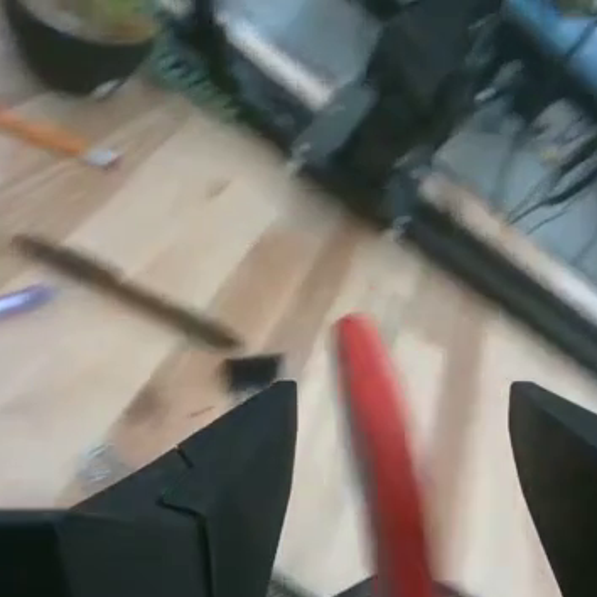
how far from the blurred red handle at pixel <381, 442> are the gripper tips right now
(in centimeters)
1.8
